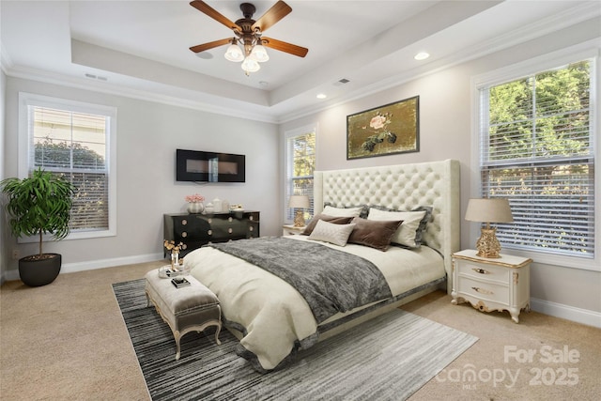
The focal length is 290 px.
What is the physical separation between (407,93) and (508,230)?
213 cm

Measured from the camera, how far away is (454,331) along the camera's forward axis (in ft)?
7.89

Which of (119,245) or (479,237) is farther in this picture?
(119,245)

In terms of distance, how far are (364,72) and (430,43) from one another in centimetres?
93

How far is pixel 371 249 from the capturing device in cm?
313

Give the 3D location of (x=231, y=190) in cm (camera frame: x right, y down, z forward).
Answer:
(-136, -20, 567)

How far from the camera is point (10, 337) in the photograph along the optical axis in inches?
91.2

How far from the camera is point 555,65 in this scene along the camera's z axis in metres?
2.71

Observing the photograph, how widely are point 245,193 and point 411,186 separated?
3350 mm

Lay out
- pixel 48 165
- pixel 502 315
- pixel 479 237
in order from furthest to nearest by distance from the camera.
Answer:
pixel 48 165
pixel 479 237
pixel 502 315

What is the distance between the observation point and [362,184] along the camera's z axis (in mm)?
4309

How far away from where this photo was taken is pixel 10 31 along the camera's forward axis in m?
2.91

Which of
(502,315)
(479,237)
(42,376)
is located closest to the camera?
(42,376)

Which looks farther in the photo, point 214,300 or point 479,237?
point 479,237

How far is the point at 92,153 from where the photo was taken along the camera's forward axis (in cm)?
434

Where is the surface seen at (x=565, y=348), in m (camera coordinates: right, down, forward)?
(1.97, 1.10, 2.13)

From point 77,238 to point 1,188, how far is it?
1044mm

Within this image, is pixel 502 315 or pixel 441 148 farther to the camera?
pixel 441 148

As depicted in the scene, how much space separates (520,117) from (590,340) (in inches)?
81.9

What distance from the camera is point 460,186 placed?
11.0 feet

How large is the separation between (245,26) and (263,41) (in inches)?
8.3

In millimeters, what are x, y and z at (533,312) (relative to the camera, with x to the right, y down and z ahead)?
(2291, 1097, 2816)

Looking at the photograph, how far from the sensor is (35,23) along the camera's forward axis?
2.78 metres
